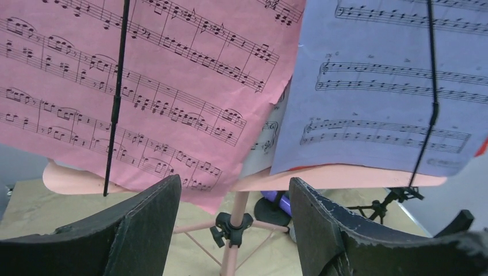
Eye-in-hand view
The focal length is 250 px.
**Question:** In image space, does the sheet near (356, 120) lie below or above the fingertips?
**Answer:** above

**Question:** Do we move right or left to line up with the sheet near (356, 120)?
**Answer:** right

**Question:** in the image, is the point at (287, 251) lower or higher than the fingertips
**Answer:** lower

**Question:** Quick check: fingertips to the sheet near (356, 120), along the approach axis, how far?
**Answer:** 8.0 centimetres

